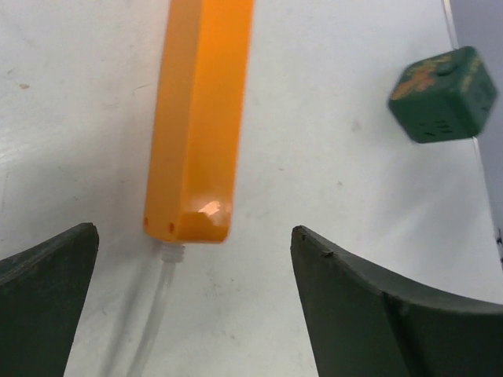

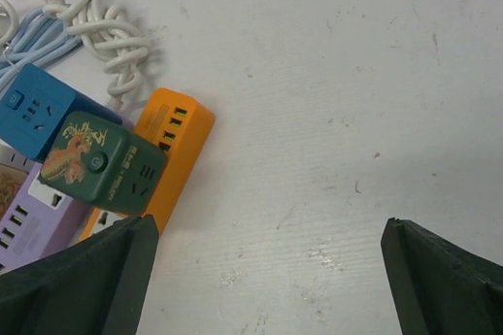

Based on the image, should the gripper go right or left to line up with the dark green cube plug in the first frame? right
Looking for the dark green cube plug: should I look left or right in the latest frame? left
